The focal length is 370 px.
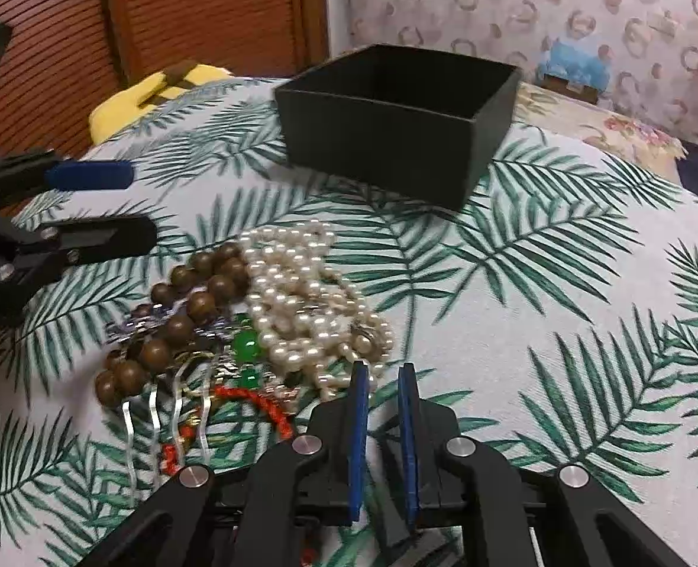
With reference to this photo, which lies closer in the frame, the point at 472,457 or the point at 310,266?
the point at 472,457

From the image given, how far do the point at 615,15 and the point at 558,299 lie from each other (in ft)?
6.697

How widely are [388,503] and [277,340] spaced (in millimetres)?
74

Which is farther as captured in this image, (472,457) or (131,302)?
(131,302)

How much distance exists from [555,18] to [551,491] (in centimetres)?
212.9

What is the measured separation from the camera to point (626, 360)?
12.4cm

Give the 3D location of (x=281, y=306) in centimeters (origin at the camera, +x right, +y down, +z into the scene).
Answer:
(-2.7, 0.9, 14.7)

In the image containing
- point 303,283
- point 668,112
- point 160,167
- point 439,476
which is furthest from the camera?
point 668,112

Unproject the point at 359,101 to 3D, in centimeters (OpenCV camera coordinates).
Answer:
(0.4, -9.5, 17.5)

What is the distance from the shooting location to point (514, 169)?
0.220 meters

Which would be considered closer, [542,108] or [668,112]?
[542,108]

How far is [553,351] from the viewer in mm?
134

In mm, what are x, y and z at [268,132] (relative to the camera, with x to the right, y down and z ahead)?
(-69, -127, 284)

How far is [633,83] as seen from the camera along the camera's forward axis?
1247 mm

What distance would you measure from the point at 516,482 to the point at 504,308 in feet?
0.325

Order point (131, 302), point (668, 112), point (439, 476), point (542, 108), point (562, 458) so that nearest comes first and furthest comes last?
1. point (439, 476)
2. point (562, 458)
3. point (131, 302)
4. point (542, 108)
5. point (668, 112)

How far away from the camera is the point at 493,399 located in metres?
0.125

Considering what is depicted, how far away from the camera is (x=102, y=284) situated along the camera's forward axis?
7.37 inches

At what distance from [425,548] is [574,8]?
7.061 ft

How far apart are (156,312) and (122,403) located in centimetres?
4.5

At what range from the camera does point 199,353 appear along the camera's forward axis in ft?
0.470

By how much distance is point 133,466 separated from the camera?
0.385ft

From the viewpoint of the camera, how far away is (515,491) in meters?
0.060
